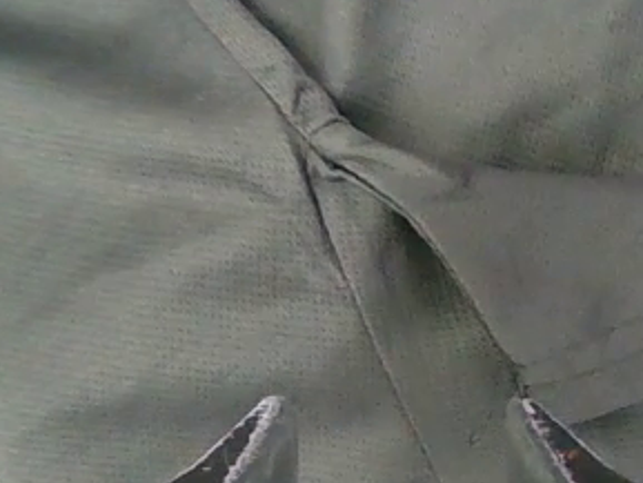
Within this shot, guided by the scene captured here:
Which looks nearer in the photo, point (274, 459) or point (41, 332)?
point (274, 459)

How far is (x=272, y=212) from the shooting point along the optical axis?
0.19 m

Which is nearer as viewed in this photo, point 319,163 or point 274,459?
point 274,459

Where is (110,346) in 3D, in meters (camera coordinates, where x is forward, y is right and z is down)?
(0.197, -0.046, 0.023)

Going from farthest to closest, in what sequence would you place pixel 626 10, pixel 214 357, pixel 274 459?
pixel 214 357 → pixel 626 10 → pixel 274 459

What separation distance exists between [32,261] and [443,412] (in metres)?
0.10

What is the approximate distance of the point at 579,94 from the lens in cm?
17.7

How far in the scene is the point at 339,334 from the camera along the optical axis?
189 mm

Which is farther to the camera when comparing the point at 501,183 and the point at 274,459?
the point at 501,183

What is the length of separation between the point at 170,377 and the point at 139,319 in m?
0.01

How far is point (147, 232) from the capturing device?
7.61 inches

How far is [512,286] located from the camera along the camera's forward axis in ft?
0.58

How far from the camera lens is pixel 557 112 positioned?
178mm

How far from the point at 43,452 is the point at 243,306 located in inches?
2.30

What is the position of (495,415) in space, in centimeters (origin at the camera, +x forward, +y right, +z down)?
(18.6, 3.8, 3.8)

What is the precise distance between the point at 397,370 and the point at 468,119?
0.182 ft

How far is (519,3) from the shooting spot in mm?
177

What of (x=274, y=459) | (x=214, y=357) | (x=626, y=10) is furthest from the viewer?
(x=214, y=357)

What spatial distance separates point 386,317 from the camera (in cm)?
18.7

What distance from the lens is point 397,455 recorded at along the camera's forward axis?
19.0 centimetres

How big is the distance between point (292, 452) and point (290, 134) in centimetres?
7.8

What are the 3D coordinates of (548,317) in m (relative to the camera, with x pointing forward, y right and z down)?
(0.181, 0.048, 0.016)

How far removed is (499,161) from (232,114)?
2.23 inches
